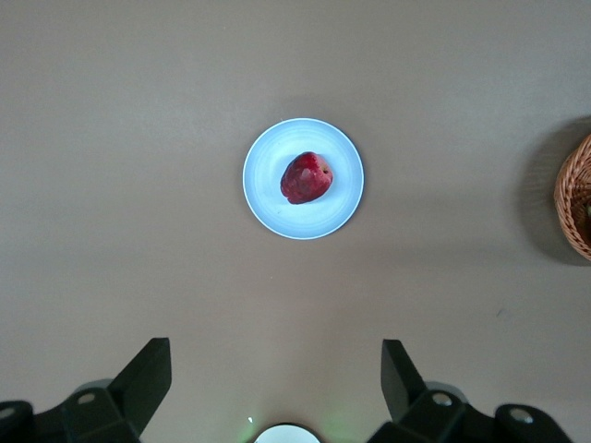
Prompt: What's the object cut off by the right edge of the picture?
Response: A brown wicker basket

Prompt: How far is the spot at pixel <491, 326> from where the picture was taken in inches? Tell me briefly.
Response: The spot at pixel <491, 326> sits 25.3 inches from the camera.

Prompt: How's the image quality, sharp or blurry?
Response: It's reasonably sharp, with soft, slightly dim lighting.

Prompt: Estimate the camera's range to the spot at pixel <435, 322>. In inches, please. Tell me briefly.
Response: Looking through the camera, the spot at pixel <435, 322> is about 25.5 inches away.

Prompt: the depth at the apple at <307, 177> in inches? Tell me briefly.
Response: The range from the camera to the apple at <307, 177> is 21.1 inches.

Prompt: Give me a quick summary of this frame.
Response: A red apple sits on a light blue plate on a plain grey surface, with a wicker basket partly in view on the right and black gripper fingers at the bottom.

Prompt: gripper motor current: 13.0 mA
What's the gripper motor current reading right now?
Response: The gripper motor current is 13.0 mA.

